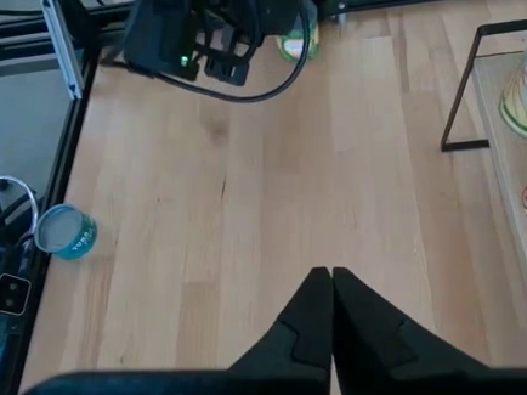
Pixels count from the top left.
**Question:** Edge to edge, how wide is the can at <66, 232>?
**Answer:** 74 millimeters

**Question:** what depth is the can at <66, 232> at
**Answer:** 489 millimeters

